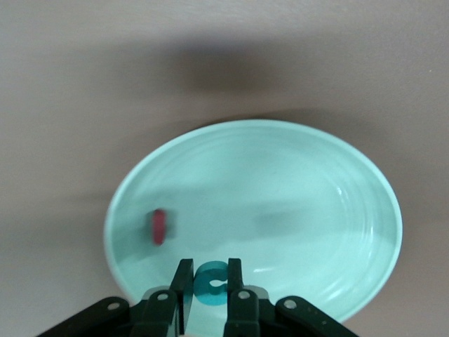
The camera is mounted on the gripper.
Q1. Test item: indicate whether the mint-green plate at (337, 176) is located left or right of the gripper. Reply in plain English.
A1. Looks like right.

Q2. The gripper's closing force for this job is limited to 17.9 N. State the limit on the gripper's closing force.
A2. 17.9 N

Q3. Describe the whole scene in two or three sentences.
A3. A round, pale mint-green plate sits on a plain greyish-beige surface, with a small, narrow red object on its left side. Black gripper fingers reach in from the bottom of the view, with a small teal curved piece between their tips.

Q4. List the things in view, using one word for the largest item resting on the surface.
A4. plate

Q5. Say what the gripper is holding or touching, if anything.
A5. A small teal curved piece

